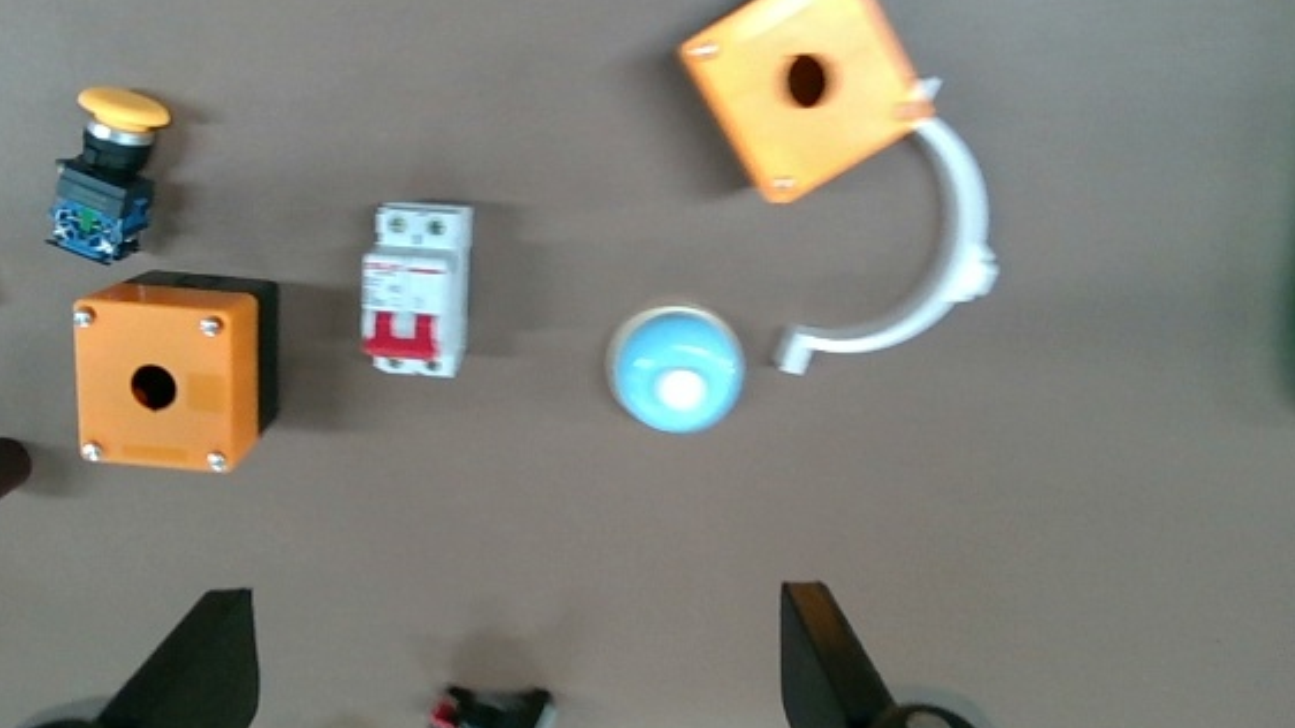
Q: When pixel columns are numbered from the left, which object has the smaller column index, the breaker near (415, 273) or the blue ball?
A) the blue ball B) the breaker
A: B
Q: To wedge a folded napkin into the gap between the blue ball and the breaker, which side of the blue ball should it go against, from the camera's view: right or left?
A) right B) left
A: B
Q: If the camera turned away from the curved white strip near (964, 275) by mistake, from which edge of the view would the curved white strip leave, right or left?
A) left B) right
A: B
